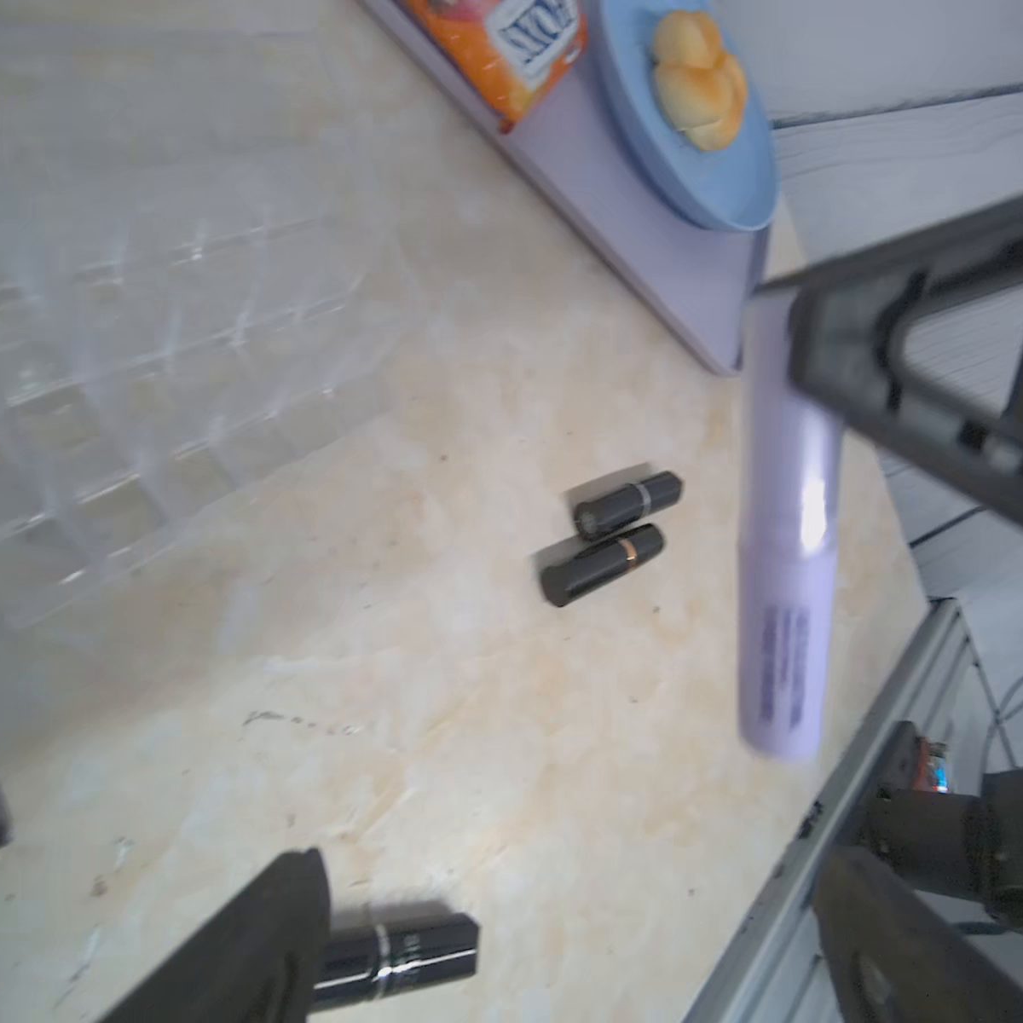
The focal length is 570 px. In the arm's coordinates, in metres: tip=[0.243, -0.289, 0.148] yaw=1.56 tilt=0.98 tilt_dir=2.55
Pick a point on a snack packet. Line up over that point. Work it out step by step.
Snack packet: at (511, 44)
Spot straight below the gripper: (310, 798)
Offset right in the picture ≈ 0.045 m
Offset up in the picture ≈ 0.322 m
Picture right, in the arm's axes = (cos(yaw), sin(yaw)) = (cos(1.56), sin(1.56)) = (0.011, 1.000)
Picture up, in the arm's axes = (-sin(yaw), cos(yaw)) = (-1.000, 0.011)
Move = offset right × picture right + offset up × picture up = 0.045 × (0.011, 1.000) + 0.322 × (-1.000, 0.011) = (-0.322, 0.049) m
Goal = tip + move = (0.243, -0.289) + (-0.322, 0.049) = (-0.079, -0.240) m
Length of the move = √((-0.322)² + 0.049²) = 0.326 m
Lined up to begin with (within 0.02 m)? 0.326 ≥ 0.02, so no
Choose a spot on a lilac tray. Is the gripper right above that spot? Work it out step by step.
Lilac tray: at (692, 271)
Spot straight below the gripper: (310, 798)
Offset right in the picture ≈ 0.222 m
Offset up in the picture ≈ 0.310 m
Picture right, in the arm's axes = (cos(yaw), sin(yaw)) = (cos(1.56), sin(1.56)) = (0.011, 1.000)
Picture up, in the arm's axes = (-sin(yaw), cos(yaw)) = (-1.000, 0.011)
Move = offset right × picture right + offset up × picture up = 0.222 × (0.011, 1.000) + 0.310 × (-1.000, 0.011) = (-0.308, 0.225) m
Goal = tip + move = (0.243, -0.289) + (-0.308, 0.225) = (-0.065, -0.064) m
Length of the move = √((-0.308)² + 0.225²) = 0.381 m
Lined up (within 0.02 m)? 0.381 ≥ 0.02, so no
